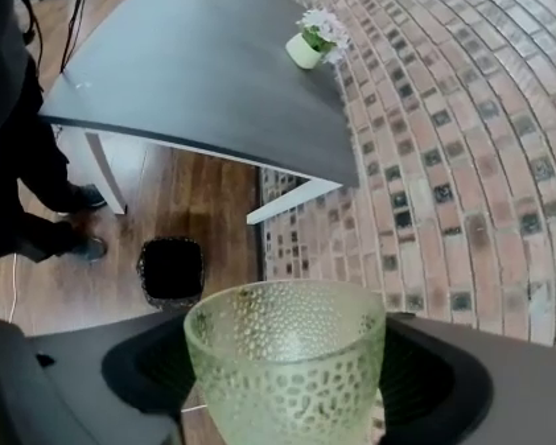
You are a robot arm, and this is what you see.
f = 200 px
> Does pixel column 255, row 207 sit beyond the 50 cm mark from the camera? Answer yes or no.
yes
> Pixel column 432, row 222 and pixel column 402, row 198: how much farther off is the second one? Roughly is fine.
approx. 7 cm
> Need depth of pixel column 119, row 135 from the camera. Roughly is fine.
approx. 30 cm
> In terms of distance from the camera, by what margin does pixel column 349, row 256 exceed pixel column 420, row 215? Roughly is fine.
approx. 19 cm
